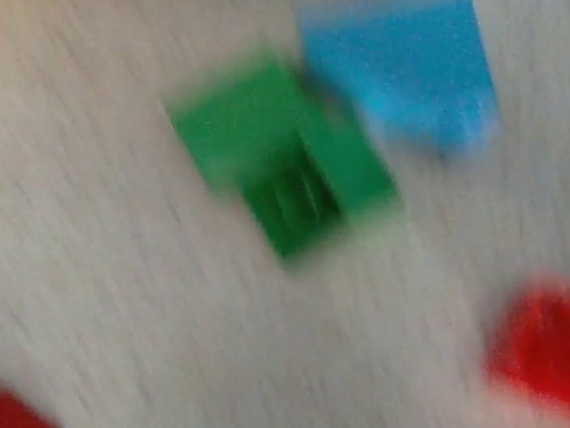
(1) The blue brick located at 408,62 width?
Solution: Roughly 4.0 cm.
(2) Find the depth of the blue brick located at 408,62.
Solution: Roughly 17.4 cm.
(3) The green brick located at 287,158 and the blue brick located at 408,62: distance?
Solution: Roughly 4.2 cm.
